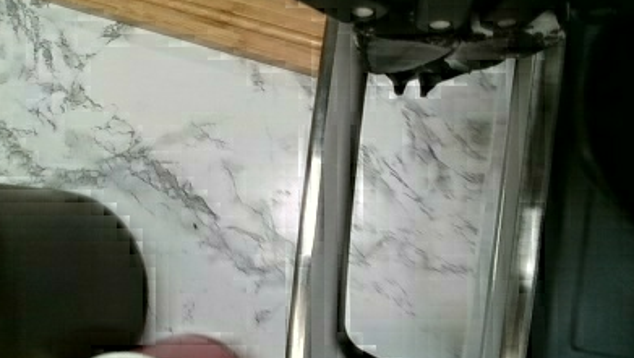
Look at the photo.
<question>Give me the depth of the spot at (36, 119).</question>
<answer>40.6 cm</answer>
<question>What's the 3D distance the spot at (57, 263) to the spot at (218, 237)?</question>
<answer>10.7 cm</answer>
<question>Could you estimate how far the spot at (260, 177) is from the camera?</question>
<answer>36.9 cm</answer>
<question>What's the distance to the spot at (13, 114) from the camera position?</question>
<answer>41.0 cm</answer>
<question>So how far away from us is the spot at (208, 230) in this picture?</question>
<answer>37.3 cm</answer>
<question>Which is farther from the spot the photo was taken from, the spot at (57, 263) or the spot at (218, 237)?</question>
<answer>the spot at (218, 237)</answer>
<question>what is distance of the spot at (20, 326) to the camera</question>
<answer>26.6 cm</answer>
